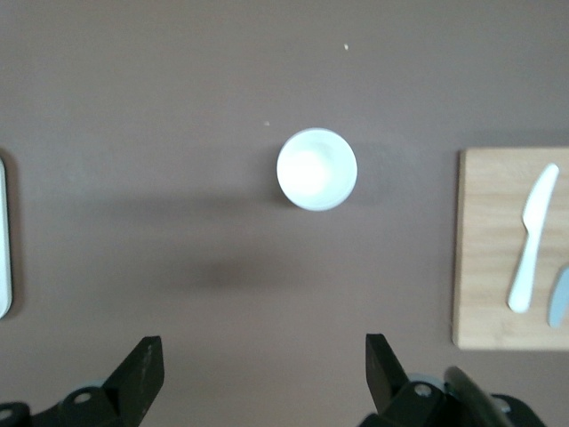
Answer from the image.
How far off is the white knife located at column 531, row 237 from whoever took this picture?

15.6 inches

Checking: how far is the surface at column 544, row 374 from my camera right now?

16.6 inches

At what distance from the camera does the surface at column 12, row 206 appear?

16.5 inches

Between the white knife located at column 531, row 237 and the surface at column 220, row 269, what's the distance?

14.5 inches

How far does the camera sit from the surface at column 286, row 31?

15.6 inches

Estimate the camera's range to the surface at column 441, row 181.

16.0 inches

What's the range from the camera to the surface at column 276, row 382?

16.9 inches

